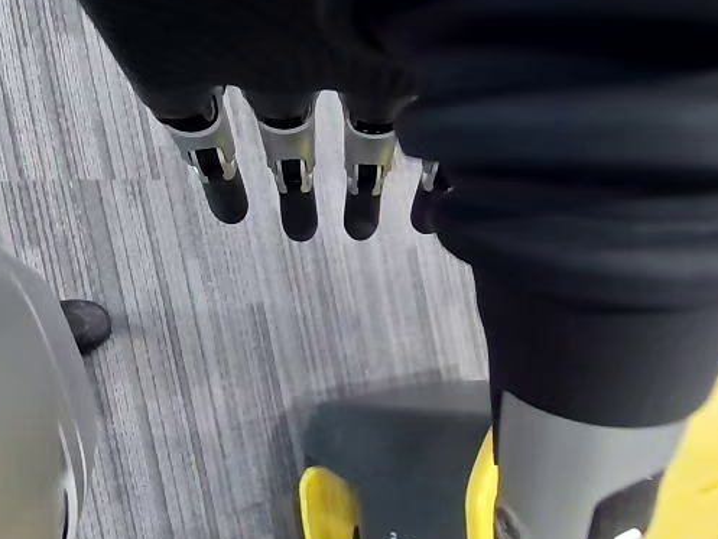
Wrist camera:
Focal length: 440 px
I want to know how far the spot at (541, 119) is from the camera.
Options: 8.2 cm | 4.5 cm

4.5 cm

Is the spot at (87, 230) at less than 26 cm from the camera?
Options: Yes | No

No

Which is the more faraway one, the spot at (291, 272) or the spot at (101, 16)?
Options: the spot at (291, 272) | the spot at (101, 16)

the spot at (291, 272)

If I'm looking through this camera, how far away is the spot at (366, 223)?
Options: 9.3 cm | 19.5 cm

19.5 cm

How far is the spot at (110, 103) from where the picture was taken?
Options: 35.3 cm | 98.7 cm | 59.0 cm | 21.1 cm

59.0 cm

